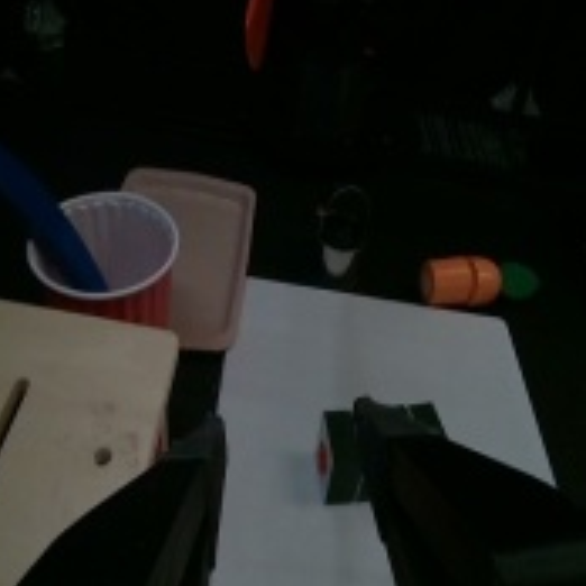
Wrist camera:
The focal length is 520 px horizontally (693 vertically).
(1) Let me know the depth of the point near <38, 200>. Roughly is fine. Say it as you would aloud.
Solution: thirty-four centimetres
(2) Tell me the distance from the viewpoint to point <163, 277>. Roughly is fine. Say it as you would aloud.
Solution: thirty-five centimetres
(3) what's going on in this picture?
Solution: a gripper reaches toward a dark green block on a white board in a dim scene, with a cup, a tray, a wooden board and a toy carrot nearby.
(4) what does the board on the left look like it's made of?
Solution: light wood
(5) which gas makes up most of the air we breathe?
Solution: nitrogen
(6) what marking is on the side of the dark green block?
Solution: a red spot on white
